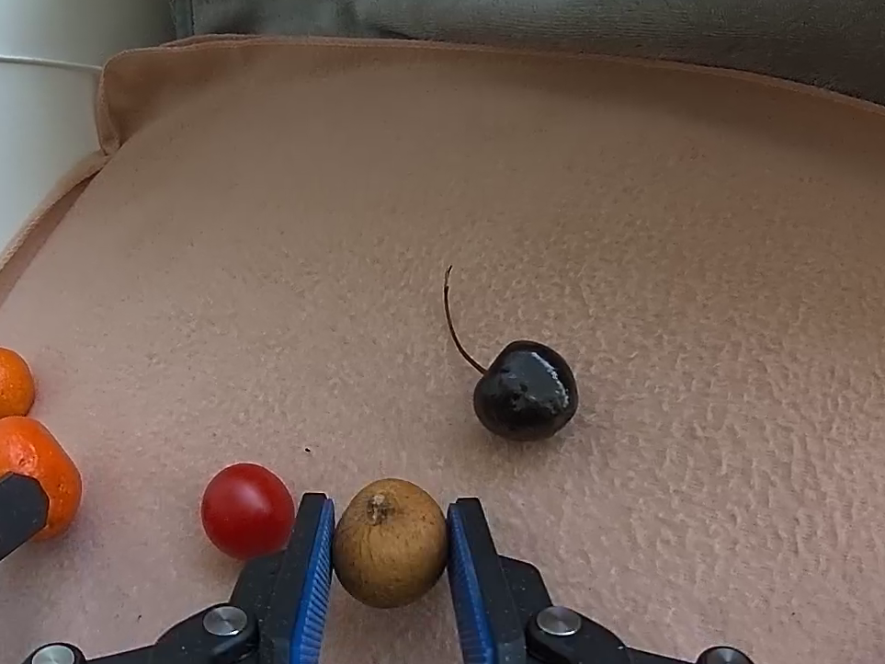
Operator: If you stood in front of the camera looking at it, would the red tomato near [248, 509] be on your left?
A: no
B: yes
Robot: A
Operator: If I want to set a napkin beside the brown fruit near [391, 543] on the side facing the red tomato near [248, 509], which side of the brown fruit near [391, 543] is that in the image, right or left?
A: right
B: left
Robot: B
